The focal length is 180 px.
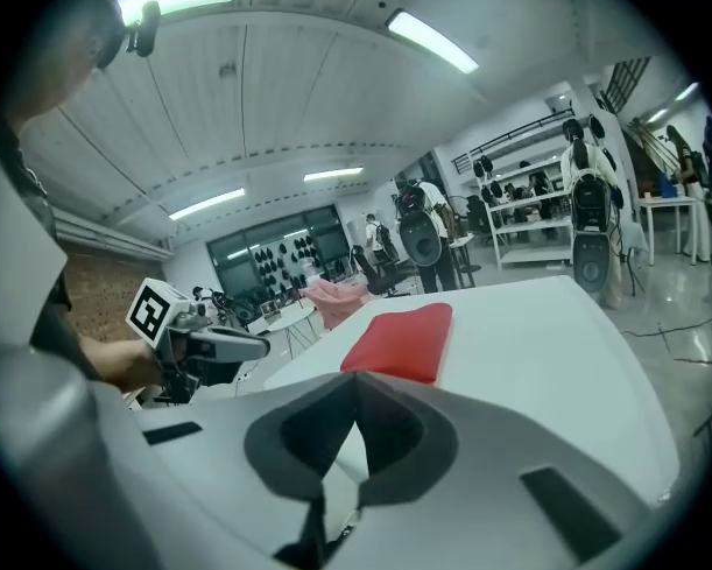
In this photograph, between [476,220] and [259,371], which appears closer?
[259,371]

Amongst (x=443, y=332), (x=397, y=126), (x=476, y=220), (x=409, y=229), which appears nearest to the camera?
(x=443, y=332)

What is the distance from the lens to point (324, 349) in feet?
1.847

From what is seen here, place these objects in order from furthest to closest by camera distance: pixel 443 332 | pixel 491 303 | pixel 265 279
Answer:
1. pixel 265 279
2. pixel 491 303
3. pixel 443 332

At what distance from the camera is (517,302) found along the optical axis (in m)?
0.384

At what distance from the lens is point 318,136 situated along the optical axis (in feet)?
7.003

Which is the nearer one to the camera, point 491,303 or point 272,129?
point 491,303

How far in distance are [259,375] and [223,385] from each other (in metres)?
0.662

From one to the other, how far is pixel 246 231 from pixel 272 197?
3.620ft

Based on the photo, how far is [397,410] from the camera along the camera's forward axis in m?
0.077

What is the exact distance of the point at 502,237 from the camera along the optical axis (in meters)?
2.631

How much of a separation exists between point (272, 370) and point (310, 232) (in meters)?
3.639

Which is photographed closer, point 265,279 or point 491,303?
point 491,303

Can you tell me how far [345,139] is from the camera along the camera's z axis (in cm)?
242.2

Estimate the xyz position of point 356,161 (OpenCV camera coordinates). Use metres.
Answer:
(0.003, -2.602, 3.254)

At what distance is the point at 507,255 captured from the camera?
2480 millimetres

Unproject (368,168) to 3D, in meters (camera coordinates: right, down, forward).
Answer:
(0.309, -2.786, 3.745)

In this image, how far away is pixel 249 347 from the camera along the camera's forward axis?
0.201 m

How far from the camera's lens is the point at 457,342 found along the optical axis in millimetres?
357

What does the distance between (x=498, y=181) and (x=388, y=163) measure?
256.2 cm

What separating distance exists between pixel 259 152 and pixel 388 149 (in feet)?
8.160

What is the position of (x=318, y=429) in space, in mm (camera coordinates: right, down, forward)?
(-20, 77, 77)

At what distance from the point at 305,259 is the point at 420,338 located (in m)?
4.122
